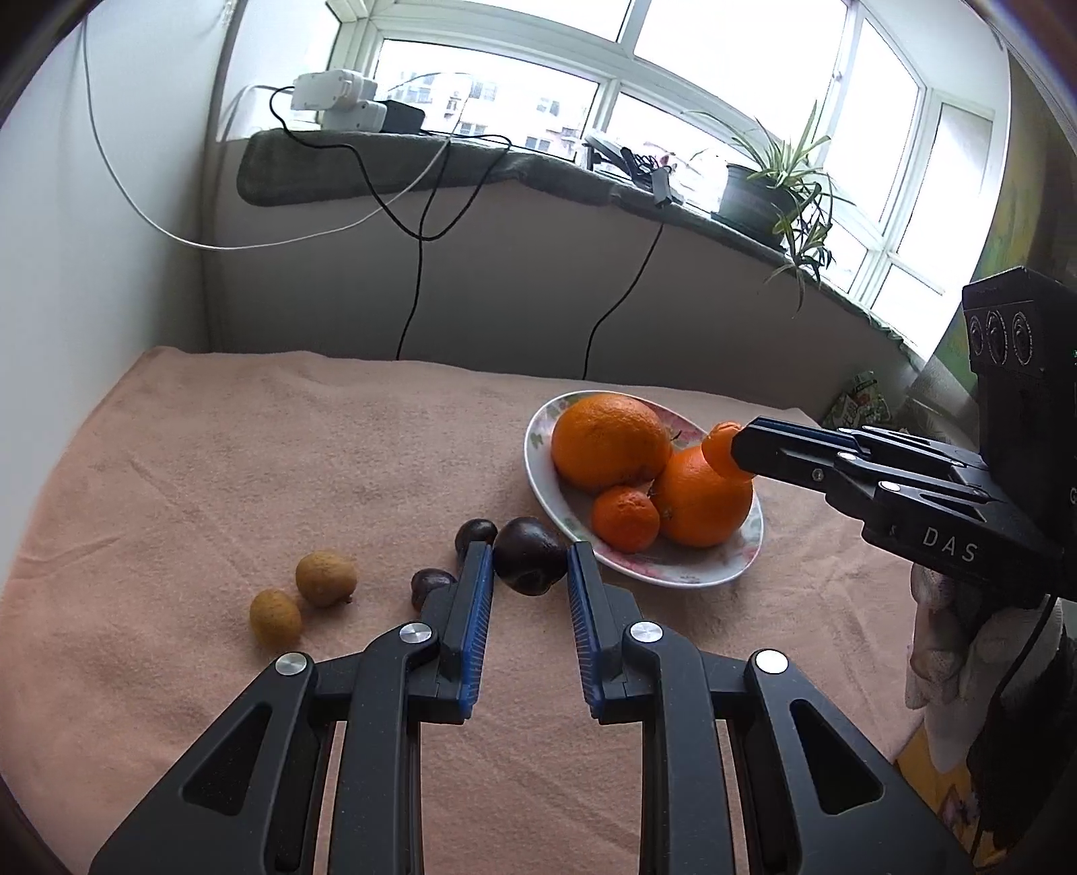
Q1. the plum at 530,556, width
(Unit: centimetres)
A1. 2.4 centimetres

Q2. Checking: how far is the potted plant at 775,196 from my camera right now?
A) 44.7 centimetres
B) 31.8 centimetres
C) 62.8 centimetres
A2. A) 44.7 centimetres

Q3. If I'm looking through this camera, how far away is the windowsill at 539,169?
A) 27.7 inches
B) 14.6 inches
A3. B) 14.6 inches

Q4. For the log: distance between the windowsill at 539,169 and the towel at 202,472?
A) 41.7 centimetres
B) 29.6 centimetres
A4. A) 41.7 centimetres

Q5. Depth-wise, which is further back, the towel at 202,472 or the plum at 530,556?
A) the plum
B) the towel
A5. B) the towel

